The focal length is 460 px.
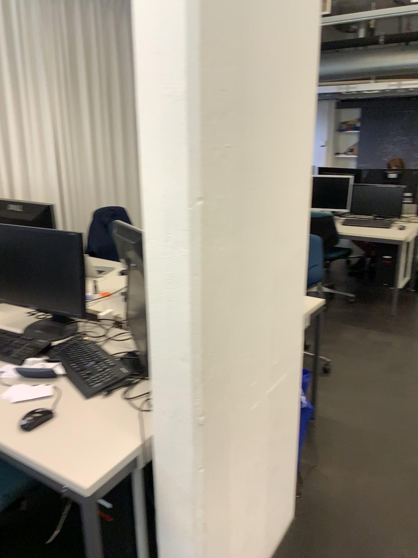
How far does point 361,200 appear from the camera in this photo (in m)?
4.68

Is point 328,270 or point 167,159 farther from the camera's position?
point 328,270

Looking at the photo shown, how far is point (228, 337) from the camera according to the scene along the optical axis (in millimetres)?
1268

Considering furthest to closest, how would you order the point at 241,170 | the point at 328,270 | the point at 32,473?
1. the point at 328,270
2. the point at 32,473
3. the point at 241,170

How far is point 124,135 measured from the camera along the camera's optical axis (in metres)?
4.74

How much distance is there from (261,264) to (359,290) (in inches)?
137

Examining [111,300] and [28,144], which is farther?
[28,144]

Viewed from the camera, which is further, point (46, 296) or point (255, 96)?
point (46, 296)

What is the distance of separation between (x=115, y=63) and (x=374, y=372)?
11.9ft

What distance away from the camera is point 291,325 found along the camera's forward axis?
1667 mm

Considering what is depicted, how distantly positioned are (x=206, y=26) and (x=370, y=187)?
4.10 metres

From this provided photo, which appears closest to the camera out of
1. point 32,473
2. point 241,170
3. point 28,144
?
point 241,170

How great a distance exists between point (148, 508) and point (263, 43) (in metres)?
1.36

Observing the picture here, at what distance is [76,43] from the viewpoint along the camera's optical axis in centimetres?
405

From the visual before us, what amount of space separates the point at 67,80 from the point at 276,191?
10.9 ft

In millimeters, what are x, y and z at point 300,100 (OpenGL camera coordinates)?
(284, 530, -1423)

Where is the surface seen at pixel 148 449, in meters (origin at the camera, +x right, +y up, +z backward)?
(-0.18, -0.53, -1.39)

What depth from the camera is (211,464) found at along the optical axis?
1.31m

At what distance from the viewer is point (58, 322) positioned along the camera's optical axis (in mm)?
2152

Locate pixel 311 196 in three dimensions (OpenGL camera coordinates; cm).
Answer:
(109, 81, -488)

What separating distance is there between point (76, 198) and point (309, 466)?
3.11 metres

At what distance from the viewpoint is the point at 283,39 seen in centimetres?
127

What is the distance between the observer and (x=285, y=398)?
1.73 meters
